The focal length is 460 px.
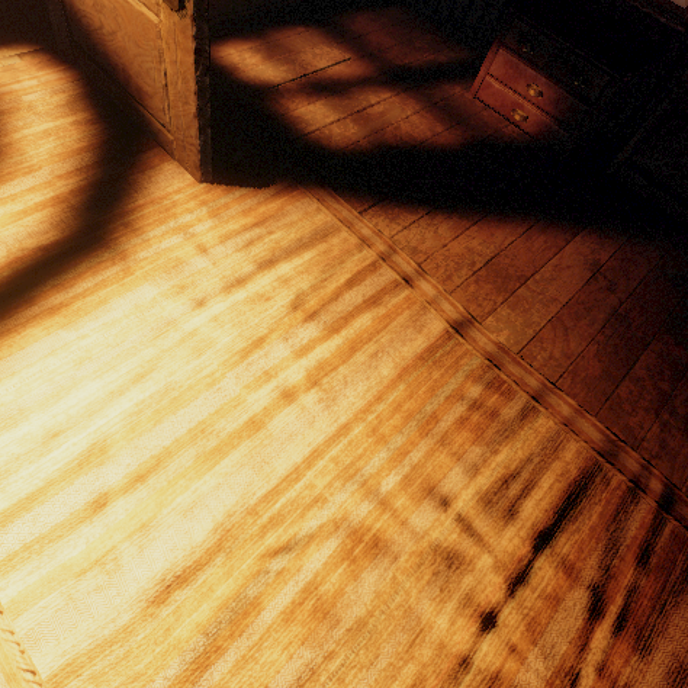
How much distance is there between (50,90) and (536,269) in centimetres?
325

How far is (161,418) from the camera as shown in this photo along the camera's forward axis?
6.33 feet

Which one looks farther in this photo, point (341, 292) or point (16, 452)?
point (341, 292)

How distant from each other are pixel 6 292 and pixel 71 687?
1.62 meters

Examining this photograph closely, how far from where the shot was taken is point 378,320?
2447 millimetres

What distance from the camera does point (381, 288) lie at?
8.42 ft

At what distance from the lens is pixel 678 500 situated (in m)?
2.33

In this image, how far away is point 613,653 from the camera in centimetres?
190

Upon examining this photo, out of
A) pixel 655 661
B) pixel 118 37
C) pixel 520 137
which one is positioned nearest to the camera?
pixel 655 661

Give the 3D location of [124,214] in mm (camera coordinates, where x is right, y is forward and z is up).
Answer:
(-1191, 2427, 704)

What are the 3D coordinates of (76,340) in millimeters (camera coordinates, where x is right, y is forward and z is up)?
(-1206, 2015, 18)

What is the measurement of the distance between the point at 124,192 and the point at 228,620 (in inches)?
85.8

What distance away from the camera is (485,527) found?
2.03 m

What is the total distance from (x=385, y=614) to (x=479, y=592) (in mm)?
402

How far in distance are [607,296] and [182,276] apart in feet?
8.34

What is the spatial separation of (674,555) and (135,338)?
2.61 metres

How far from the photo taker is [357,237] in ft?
8.92

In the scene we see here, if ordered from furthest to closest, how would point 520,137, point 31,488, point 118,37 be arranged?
point 520,137 > point 118,37 > point 31,488

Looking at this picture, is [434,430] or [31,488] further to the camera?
[434,430]

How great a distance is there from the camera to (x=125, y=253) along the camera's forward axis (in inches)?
90.7

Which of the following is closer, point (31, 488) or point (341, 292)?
point (31, 488)

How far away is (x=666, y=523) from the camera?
7.38ft

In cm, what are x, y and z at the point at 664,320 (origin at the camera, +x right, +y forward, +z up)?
(196, 299, 15)
